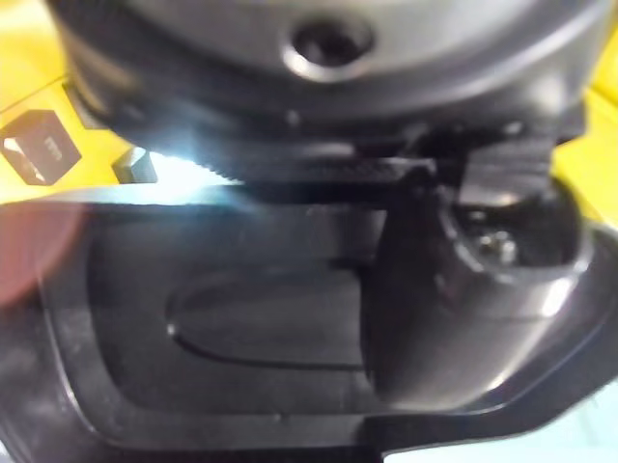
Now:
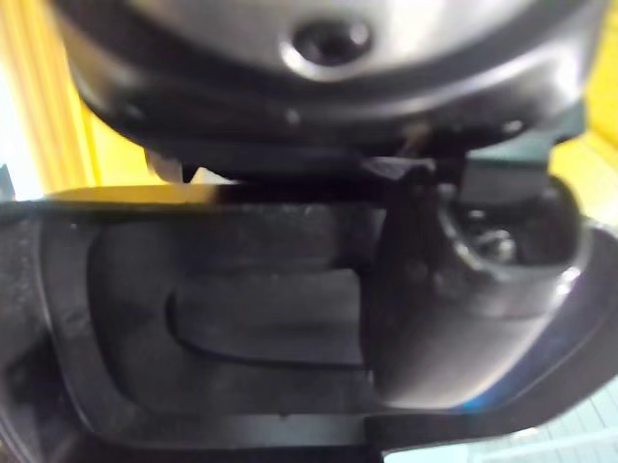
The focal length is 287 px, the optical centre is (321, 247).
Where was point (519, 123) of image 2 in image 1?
on the gripper
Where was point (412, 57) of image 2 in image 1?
moved
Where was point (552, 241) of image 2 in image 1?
on the gripper
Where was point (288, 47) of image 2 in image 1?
moved
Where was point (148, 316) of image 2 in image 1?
moved
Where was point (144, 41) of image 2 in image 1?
on the gripper
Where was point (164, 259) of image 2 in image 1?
moved
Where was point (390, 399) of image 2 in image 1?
on the gripper
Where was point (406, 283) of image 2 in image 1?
on the gripper
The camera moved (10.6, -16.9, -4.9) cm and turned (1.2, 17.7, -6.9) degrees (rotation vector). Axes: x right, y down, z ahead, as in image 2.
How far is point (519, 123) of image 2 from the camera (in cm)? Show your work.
Match in image 1: it moves with the camera, so can't triangulate
Estimated depth ≈ 4.8 cm
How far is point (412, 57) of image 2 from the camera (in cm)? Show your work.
Match in image 1: it moved, so can't triangulate
Estimated depth ≈ 4.1 cm
